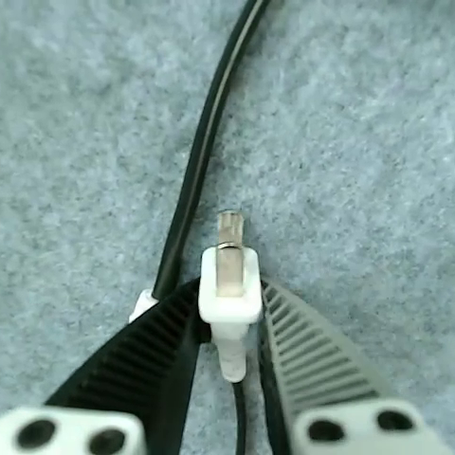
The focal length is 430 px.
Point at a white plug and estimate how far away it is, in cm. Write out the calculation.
Pixel: (229, 280)
Edge pixels: (199, 297), (261, 297)
Size in the image = 261 - 199 = 62 px
Actual size ≈ 1.5 cm
Distance from the camera = focal length · actual size / size in the image = 430 · 1.5 / 62 = 10.4 cm
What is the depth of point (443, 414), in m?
0.16
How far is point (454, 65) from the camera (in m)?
0.10
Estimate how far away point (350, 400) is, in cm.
8.2
